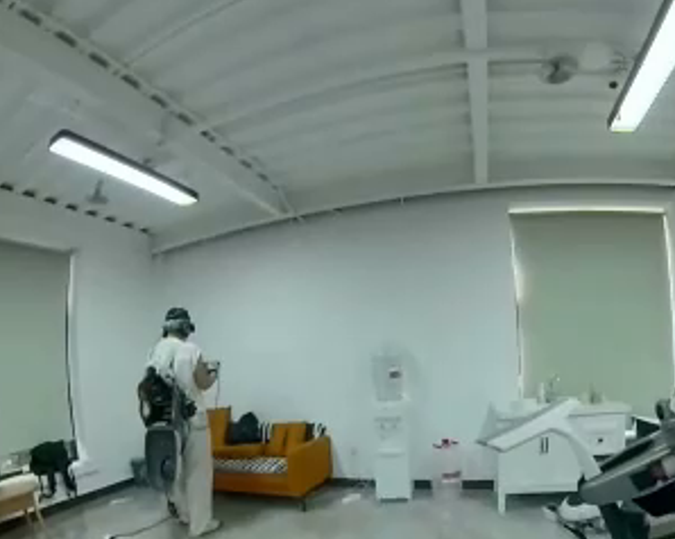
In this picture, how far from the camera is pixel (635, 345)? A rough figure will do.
2.43 meters
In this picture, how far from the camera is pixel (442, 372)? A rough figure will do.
3.03 meters
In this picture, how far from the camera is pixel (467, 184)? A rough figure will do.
3.17 meters
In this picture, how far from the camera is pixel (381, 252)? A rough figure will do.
3.58 meters
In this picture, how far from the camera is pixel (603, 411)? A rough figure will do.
1.96 meters
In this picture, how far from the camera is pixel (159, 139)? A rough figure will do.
2.53 meters
